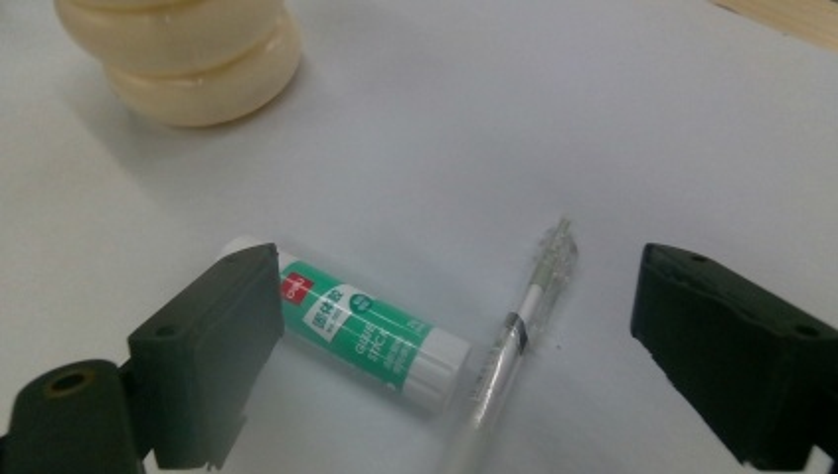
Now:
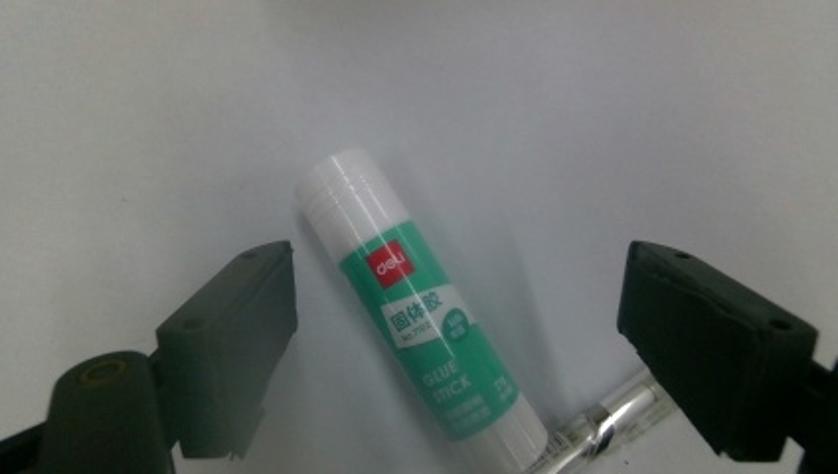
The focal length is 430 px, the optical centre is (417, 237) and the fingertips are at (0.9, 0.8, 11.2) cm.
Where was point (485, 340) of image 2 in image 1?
[389, 305]
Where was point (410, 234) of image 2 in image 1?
[301, 266]
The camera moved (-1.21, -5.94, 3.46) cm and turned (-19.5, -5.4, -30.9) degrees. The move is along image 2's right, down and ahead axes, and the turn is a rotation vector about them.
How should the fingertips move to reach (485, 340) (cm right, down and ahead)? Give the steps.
Same point in image 1: (389, 305)
Lens distortion: small
With the camera's turn undone = (389, 305) rotated by (19.5, 5.4, 30.9) degrees = (436, 151)
Parallax in y = 151 - 340 = -189 px
Pixels from centre = 151 - 237 = -86 px
Depth = (focal length × move down - pixels from centre × move ahead) / parallax = (430 × (-5.94) - (-86) × 3.46) / (-189) = (-2554.2 - (-297.56)) / (-189) = -2256.64 / (-189) = 11.9 cm
Right of the camera = (x - centre x) × depth / focal length = (485 - 417) × 11.9 / 430 = 1.9 cm
Down from the camera = (y - centre y) × depth / focal length = (340 - 237) × 11.9 / 430 = 2.9 cm
From the fingertips = (right, down, depth) - fingertips = (1.9, 2.9, 11.9) - (0.9, 0.8, 11.2) = (1.0, 2.1, 0.7) cm
Between the fingers? no
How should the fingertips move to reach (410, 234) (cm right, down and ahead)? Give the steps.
Same point in image 1: (301, 266)
Lens distortion: small
With the camera's turn undone = (301, 266) rotated by (19.5, 5.4, 30.9) degrees = (378, 68)
Parallax in y = 68 - 234 = -166 px
Pixels from centre = 68 - 237 = -169 px
Depth = (focal length × move down - pixels from centre × move ahead) / parallax = (430 × (-5.94) - (-169) × 3.46) / (-166) = (-2554.2 - (-584.74)) / (-166) = -1969.46 / (-166) = 11.9 cm
Right of the camera = (x - centre x) × depth / focal length = (410 - 417) × 11.9 / 430 = -0.2 cm
Down from the camera = (y - centre y) × depth / focal length = (234 - 237) × 11.9 / 430 = -0.1 cm
From the fingertips = (right, down, depth) - fingertips = (-0.2, -0.1, 11.9) - (0.9, 0.8, 11.2) = (-1.1, -0.9, 0.7) cm
Between the fingers? maybe
